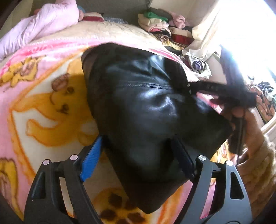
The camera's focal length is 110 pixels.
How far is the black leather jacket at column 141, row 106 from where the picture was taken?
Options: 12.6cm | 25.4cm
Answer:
12.6cm
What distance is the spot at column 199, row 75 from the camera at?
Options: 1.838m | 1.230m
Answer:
1.230m
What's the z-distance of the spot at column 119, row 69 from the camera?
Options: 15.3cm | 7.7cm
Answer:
15.3cm
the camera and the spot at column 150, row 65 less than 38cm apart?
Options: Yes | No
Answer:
Yes
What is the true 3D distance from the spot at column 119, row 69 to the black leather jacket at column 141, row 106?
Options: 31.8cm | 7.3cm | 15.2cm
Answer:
7.3cm
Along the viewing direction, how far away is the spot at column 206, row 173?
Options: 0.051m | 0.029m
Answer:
0.051m
